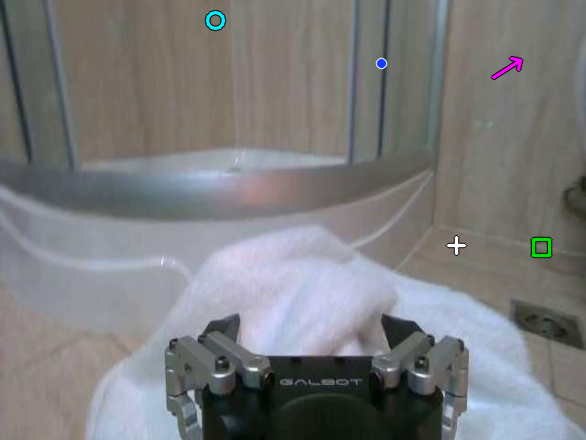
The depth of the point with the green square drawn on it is eighty-one centimetres.
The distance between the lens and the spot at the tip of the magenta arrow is seventy-nine centimetres.
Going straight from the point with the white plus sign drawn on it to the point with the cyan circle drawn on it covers one hundred thirteen centimetres.
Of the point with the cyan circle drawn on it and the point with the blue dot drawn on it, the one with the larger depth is the point with the cyan circle drawn on it.
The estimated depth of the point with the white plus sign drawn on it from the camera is eighty-five centimetres.
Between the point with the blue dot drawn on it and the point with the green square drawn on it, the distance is sixty-two centimetres.
